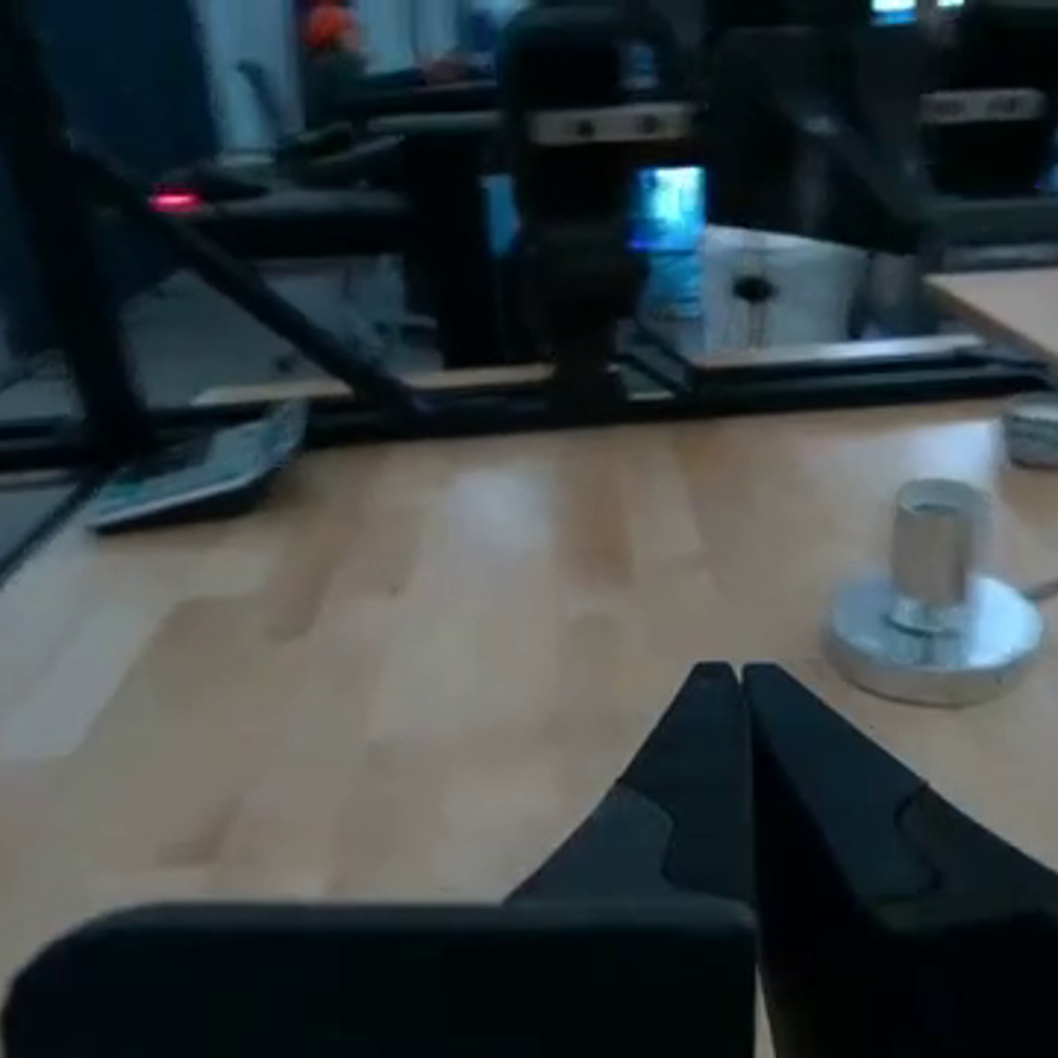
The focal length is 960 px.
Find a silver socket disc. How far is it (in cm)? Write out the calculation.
Position in the image: (959, 665)
Endpoints: (827, 640), (1038, 640)
Size in pixels = 1038 - 827 = 211 px
Real size: about 9.4 cm
Distance from the camera = focal length * real size / size in pixels = 960 * 9.4 / 211 = 42.8 cm
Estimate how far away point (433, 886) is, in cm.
34.0
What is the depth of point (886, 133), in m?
0.276
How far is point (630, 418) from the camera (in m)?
0.749
